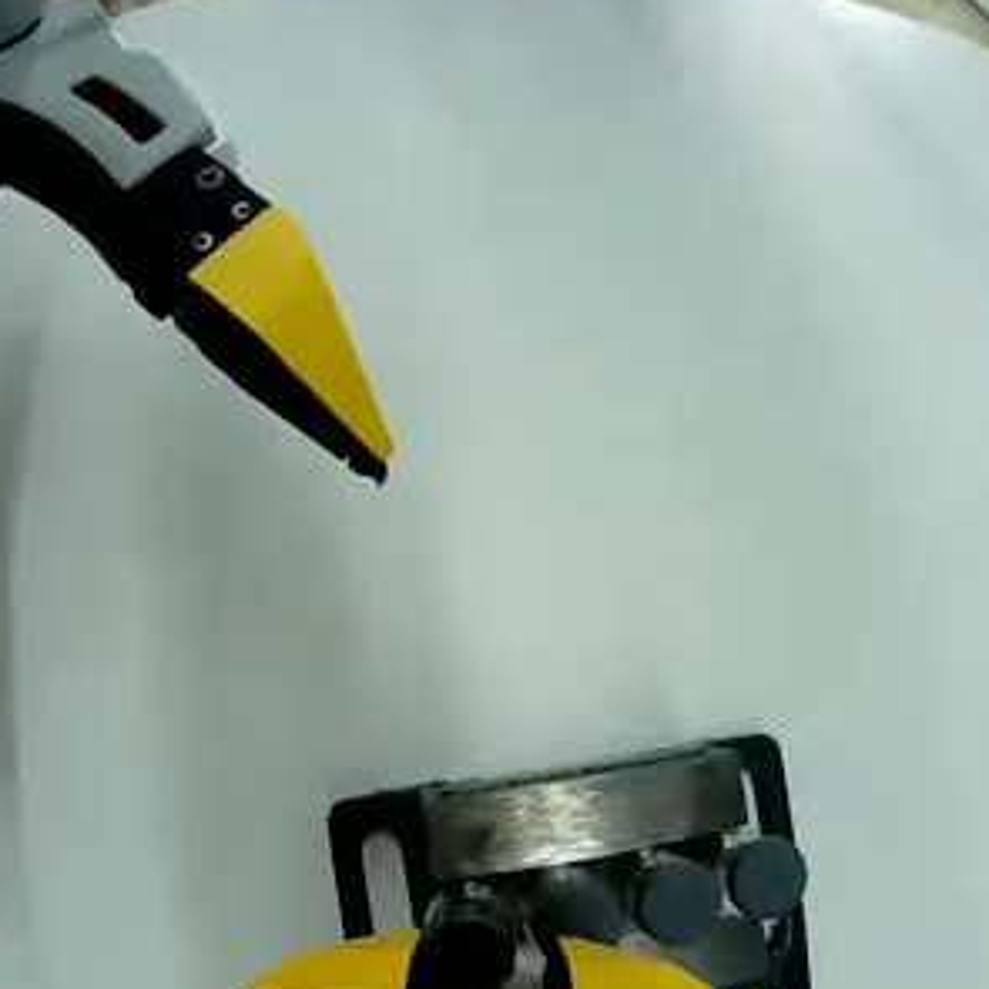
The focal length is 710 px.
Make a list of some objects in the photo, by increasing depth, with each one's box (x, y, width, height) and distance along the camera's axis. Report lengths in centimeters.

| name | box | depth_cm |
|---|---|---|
| dark gray cylinder | [536, 865, 98, 80] | 13.6 |
| dark gray cylinder | [634, 855, 87, 90] | 13.7 |
| dark gray cylinder | [724, 835, 84, 84] | 13.9 |
| silver metal block | [422, 748, 329, 134] | 16.0 |

